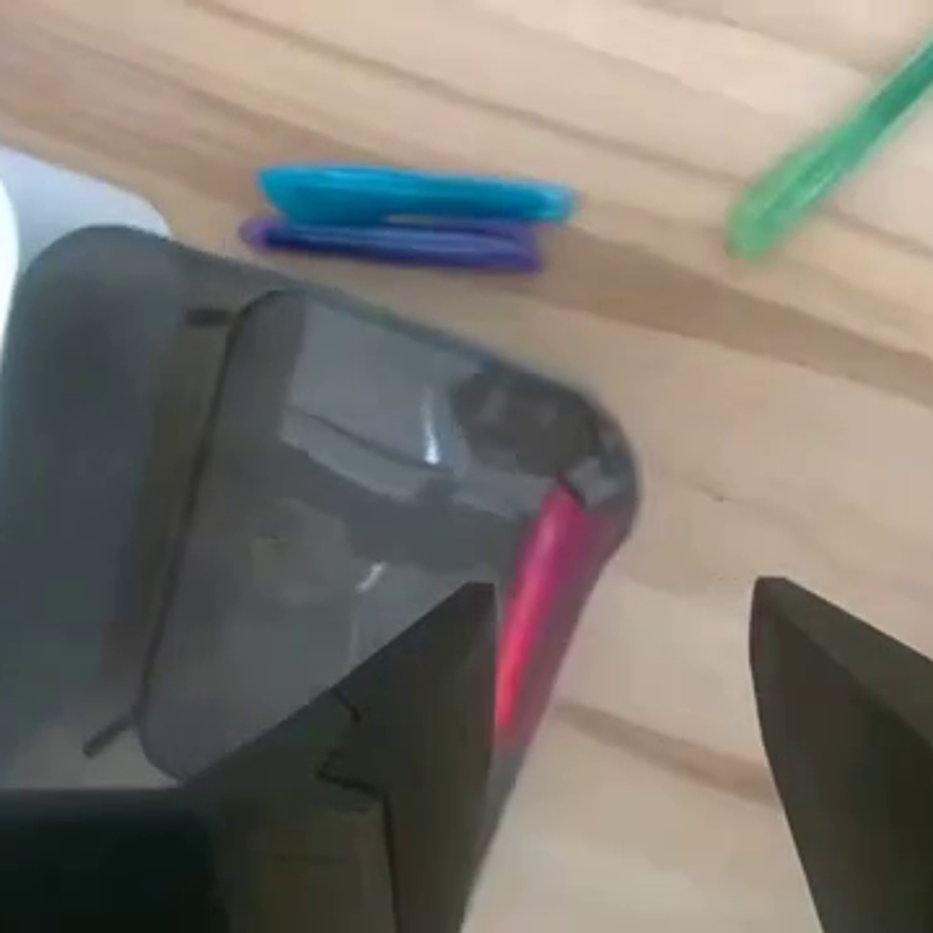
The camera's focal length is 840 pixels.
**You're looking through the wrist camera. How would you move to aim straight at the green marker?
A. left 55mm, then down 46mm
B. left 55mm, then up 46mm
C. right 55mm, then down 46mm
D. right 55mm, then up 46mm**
D

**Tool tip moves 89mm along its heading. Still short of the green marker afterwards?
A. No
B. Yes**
B

